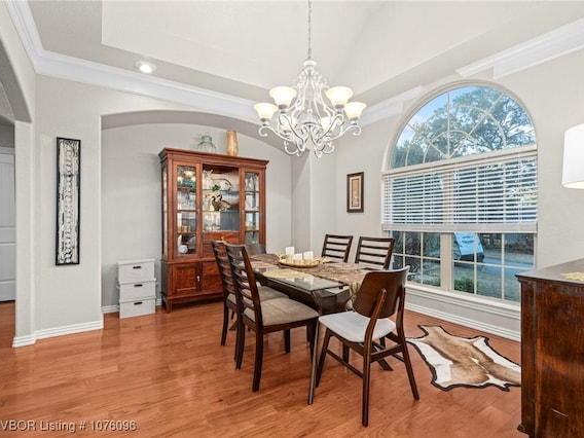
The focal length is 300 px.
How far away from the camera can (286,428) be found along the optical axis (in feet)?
5.50

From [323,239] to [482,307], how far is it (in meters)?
2.34

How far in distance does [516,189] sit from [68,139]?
4387 mm

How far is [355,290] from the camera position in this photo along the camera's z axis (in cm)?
191

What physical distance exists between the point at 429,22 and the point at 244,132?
8.97 ft

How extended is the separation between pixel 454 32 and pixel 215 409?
348 cm

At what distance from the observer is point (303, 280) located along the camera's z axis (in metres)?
2.13

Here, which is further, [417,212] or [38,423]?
[417,212]

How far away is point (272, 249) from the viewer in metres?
5.05

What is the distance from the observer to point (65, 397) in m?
2.04

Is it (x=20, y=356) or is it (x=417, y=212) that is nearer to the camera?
(x=20, y=356)

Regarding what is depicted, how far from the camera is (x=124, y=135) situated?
4.00 metres

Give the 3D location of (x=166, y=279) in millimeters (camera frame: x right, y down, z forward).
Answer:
(-1585, 761, 3916)

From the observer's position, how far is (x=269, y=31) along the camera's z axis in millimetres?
3283

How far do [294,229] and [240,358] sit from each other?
2962 millimetres

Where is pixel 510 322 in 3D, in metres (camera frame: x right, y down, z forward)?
(2.04, 0.96, 2.73)

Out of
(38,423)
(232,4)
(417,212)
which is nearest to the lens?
(38,423)

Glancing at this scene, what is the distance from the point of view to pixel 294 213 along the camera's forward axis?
5124mm

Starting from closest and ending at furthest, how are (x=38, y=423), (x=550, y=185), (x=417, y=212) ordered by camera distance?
(x=38, y=423)
(x=550, y=185)
(x=417, y=212)

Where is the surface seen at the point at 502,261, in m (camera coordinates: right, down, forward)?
(2.09, 0.42, 2.91)

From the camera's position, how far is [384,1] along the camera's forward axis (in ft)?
10.2

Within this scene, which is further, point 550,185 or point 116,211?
point 116,211

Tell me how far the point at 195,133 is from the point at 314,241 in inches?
92.8
